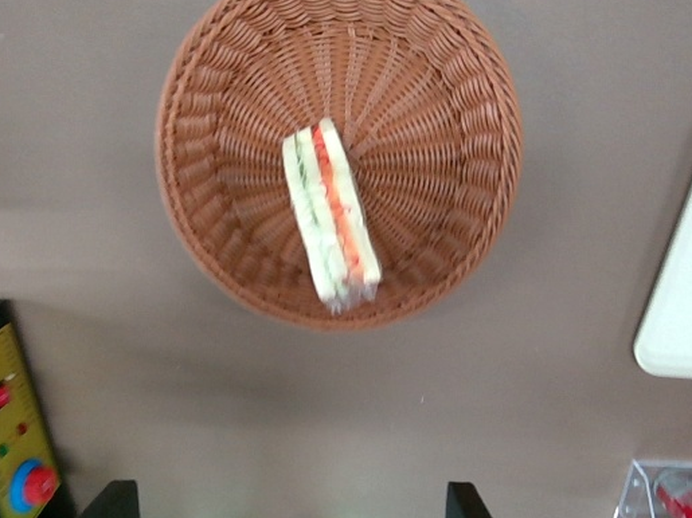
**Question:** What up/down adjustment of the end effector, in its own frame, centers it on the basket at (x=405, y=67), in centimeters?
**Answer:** 21.5 cm up

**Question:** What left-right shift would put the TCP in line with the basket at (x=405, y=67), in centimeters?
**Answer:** 7.1 cm right

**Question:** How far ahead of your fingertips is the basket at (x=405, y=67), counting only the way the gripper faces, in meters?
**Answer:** 0.302 m

